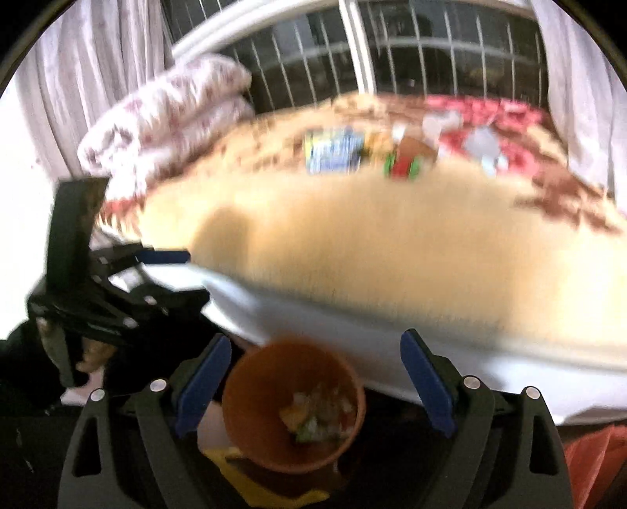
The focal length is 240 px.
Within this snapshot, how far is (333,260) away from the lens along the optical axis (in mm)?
194

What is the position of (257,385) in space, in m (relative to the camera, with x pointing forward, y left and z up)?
(0.435, 0.117, -0.229)

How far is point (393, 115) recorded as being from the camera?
1.548ft

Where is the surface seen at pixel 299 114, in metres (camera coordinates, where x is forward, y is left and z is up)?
(0.619, 0.050, 0.479)

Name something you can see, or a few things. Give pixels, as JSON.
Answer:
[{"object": "barred window", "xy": [412, 51]}]

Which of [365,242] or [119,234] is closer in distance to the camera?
[365,242]

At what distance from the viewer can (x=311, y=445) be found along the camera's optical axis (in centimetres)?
43.2

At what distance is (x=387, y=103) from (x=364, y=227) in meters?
0.597

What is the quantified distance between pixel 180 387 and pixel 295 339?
34.7 cm

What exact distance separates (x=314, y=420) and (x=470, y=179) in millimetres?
529

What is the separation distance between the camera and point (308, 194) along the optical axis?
25.4 centimetres

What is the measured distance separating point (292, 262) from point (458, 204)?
0.554 ft

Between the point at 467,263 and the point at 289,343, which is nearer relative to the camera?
the point at 467,263

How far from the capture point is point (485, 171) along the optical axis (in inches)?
10.28

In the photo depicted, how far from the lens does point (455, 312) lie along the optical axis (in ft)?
0.492

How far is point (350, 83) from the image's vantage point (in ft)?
2.218

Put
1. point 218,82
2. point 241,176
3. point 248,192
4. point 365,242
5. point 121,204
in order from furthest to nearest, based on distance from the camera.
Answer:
point 218,82 → point 121,204 → point 241,176 → point 248,192 → point 365,242

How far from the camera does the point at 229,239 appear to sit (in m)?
0.253
